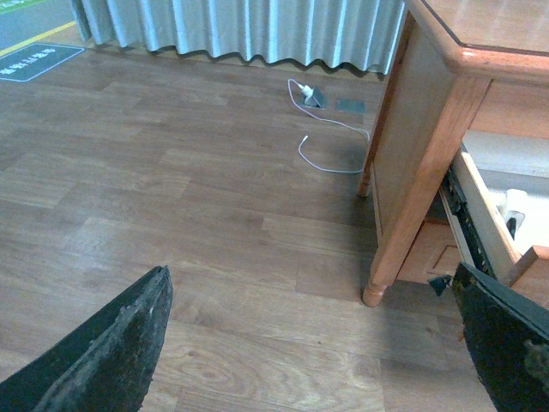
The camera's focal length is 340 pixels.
So how far is the grey floor plate seen at [348, 105] from the small grey plug block seen at [316, 95]? Answer in feet. Answer in JSON.
Answer: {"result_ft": 0.5}
So how far is the grey floor marking seen at [35, 61] from the point at [482, 82]? Answer in feet. Answer in JSON.
Answer: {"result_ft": 6.2}
So how far is the point at [351, 209] from the point at [299, 114]? Answer in feet. Answer in JSON.
Answer: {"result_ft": 1.8}
So how far is the point at [207, 44] from the point at [381, 134]? Answer in feet. Answer in JSON.
Answer: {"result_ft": 3.9}
